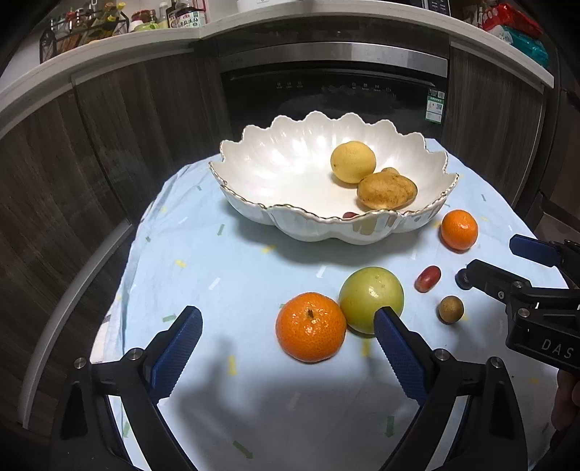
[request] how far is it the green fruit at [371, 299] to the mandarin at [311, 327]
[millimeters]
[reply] 41
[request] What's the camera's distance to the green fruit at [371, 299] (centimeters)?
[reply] 12.9
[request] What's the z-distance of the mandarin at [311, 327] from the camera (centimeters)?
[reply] 12.4
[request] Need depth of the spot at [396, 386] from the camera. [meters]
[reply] 0.116
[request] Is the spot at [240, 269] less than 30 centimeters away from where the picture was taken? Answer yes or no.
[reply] yes
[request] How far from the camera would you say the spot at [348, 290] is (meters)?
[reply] 0.141
